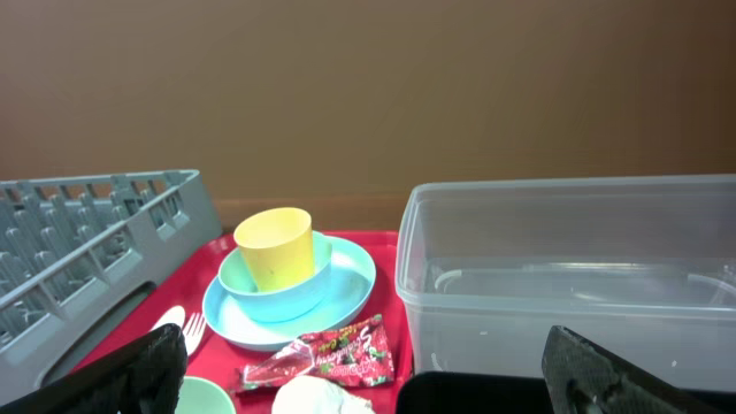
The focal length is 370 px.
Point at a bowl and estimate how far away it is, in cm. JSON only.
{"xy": [274, 305], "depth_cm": 34.6}
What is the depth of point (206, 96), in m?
0.624
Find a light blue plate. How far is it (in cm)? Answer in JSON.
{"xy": [254, 335], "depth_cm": 34.8}
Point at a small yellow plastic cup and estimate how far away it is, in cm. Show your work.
Pixel: (274, 231)
Edges: (245, 259), (310, 237)
Apparent size = √((310 − 245)² + (259 − 237)²) = 69 px
Actual size ≈ 6.3 cm
Depth = focal length × actual size / apparent size = 370 × 6.3 / 69 = 33.8 cm
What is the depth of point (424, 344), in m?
0.251
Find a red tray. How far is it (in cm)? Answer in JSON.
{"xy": [219, 357], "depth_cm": 34.1}
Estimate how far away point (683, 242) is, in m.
0.353
